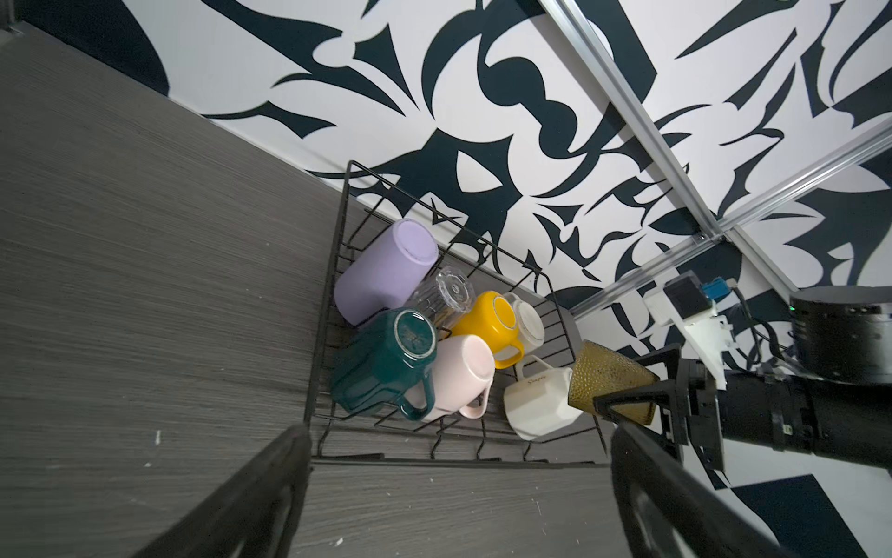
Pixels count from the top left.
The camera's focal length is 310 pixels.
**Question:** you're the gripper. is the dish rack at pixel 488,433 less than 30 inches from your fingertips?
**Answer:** Yes

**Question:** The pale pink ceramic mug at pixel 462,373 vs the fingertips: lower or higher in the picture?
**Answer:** Higher

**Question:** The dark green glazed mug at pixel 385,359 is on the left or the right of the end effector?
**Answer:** Left

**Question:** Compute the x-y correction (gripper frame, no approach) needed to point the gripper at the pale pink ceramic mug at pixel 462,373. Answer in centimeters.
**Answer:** 0.9 centimeters right, 16.0 centimeters down

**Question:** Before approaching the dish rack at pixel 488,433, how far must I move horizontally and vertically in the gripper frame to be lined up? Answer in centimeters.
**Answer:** 5.1 centimeters right, 34.4 centimeters down

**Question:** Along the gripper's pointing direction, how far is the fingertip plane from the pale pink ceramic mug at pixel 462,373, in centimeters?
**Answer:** 19.2 centimeters

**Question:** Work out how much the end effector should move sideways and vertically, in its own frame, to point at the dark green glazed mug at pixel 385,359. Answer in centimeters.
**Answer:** 6.2 centimeters left, 10.8 centimeters down

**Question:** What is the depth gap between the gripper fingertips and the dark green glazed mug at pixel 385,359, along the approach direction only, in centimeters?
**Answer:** 15.6 centimeters

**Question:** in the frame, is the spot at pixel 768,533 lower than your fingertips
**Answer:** Yes

